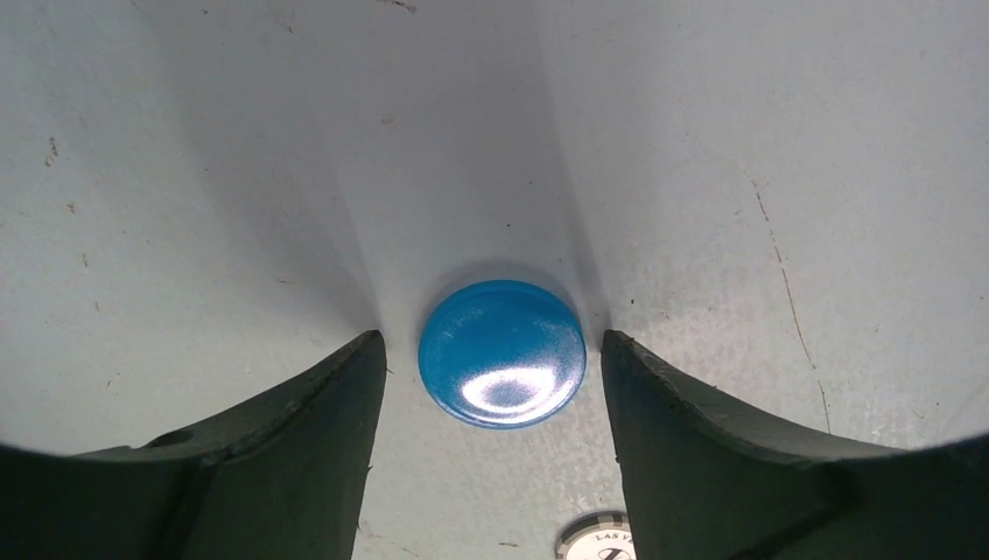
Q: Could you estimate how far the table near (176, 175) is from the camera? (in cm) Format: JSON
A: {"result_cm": 13.1}
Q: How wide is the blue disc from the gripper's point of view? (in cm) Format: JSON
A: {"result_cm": 4.9}
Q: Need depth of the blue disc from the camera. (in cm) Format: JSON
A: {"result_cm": 14.4}
